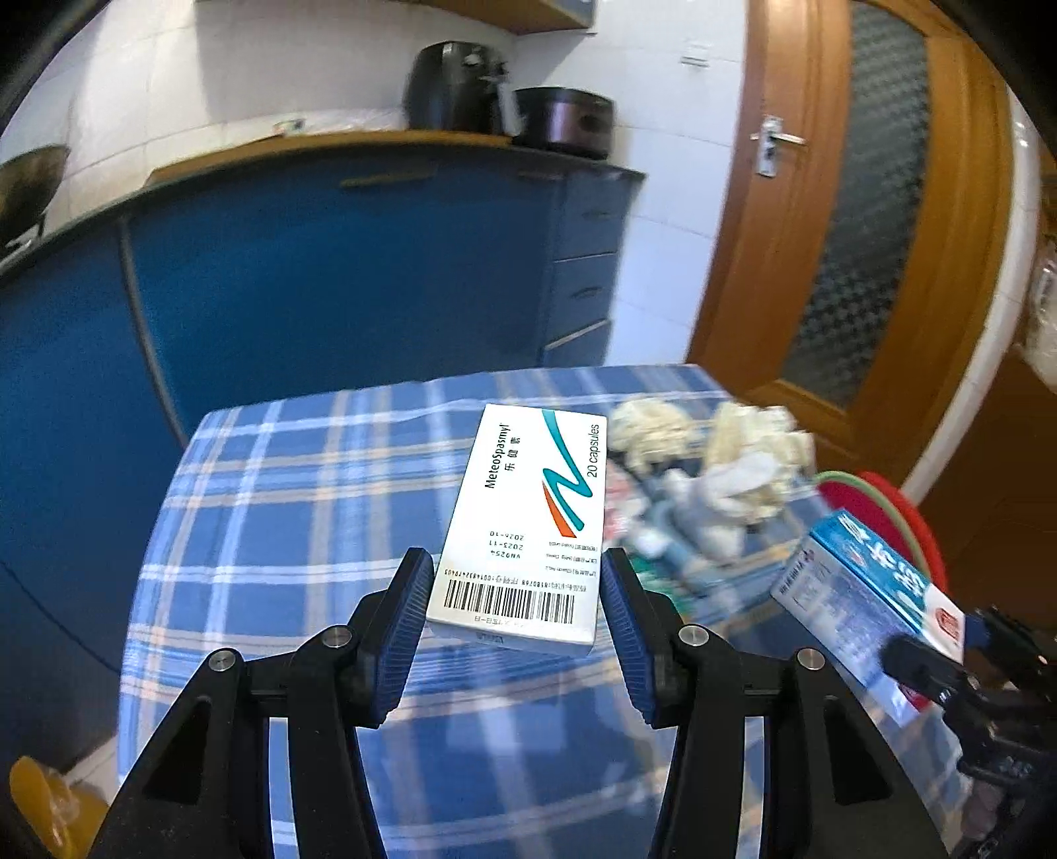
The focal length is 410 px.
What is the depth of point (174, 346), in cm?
34.8
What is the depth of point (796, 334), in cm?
89.9
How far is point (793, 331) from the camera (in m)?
0.893
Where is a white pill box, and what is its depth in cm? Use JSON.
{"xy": [515, 579], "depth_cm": 11.6}
